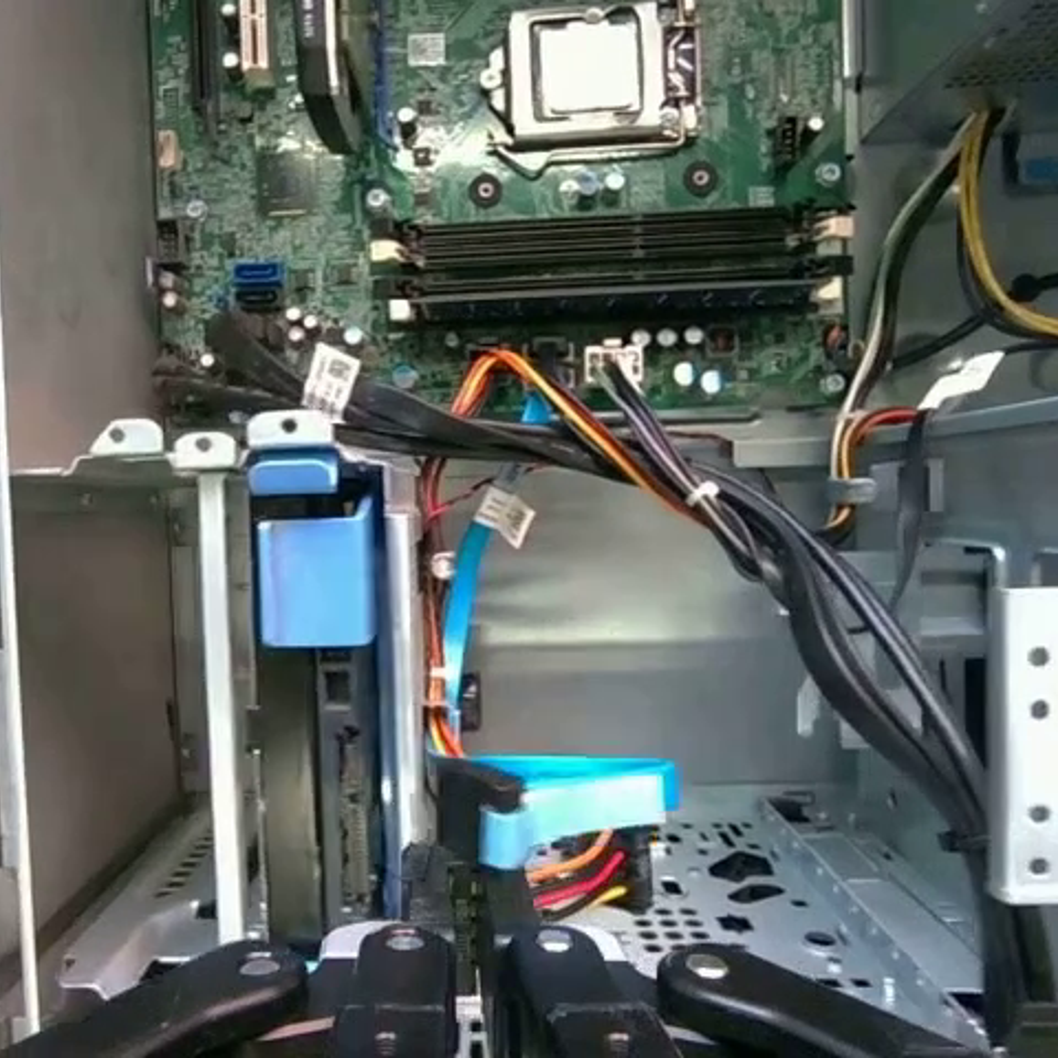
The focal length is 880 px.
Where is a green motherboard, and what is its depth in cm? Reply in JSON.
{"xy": [250, 186], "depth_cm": 31.4}
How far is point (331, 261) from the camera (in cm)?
31.3
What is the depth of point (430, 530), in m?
0.258
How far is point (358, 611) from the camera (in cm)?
17.8
